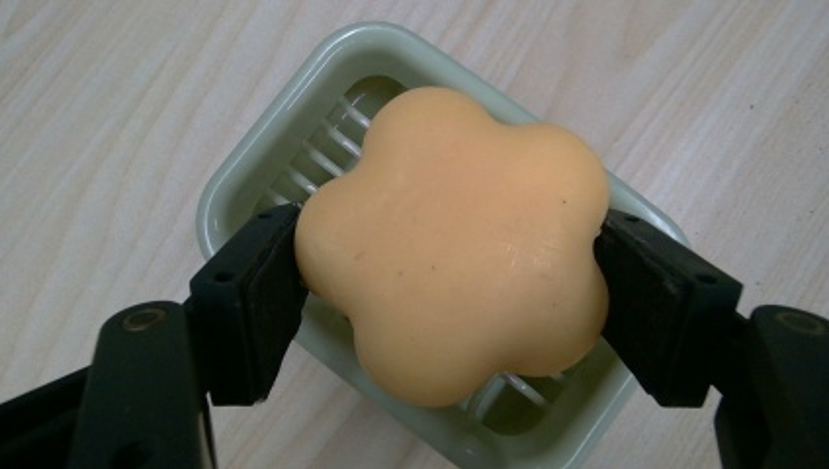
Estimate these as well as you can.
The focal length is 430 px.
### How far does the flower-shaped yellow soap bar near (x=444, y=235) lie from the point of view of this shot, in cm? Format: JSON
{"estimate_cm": 7.8}

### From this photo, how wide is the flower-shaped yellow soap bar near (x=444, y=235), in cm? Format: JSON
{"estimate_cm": 5.7}

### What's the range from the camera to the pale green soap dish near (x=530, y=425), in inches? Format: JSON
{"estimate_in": 4.5}

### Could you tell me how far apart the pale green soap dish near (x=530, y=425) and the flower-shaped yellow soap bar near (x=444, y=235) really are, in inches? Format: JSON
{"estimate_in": 2.7}

